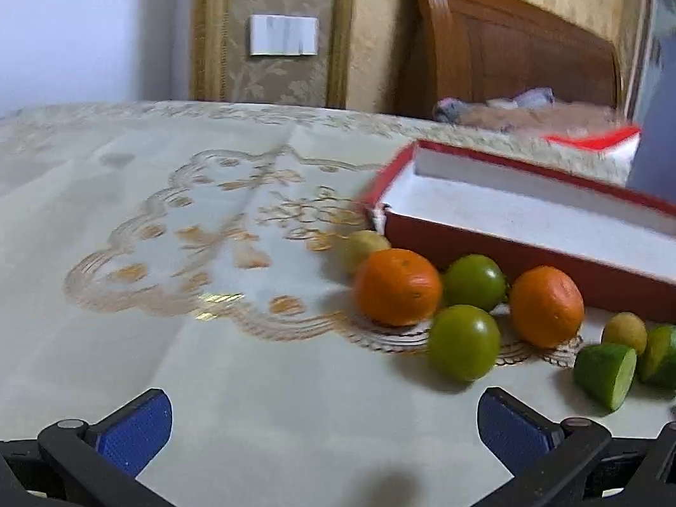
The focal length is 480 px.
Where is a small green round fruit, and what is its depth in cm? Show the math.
Pixel: (462, 348)
Edges: (452, 378), (474, 307)
Size in the image = sqrt((474 - 452)^2 + (378 - 307)^2) = 74 px
True size: about 3.3 cm
Distance from the camera = focal length * true size / size in the image = 480 * 3.3 / 74 = 21.4 cm
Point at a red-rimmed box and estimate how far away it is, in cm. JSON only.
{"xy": [639, 253], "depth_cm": 34.5}
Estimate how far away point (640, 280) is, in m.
0.244
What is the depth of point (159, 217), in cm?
32.4
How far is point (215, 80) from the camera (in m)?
0.881
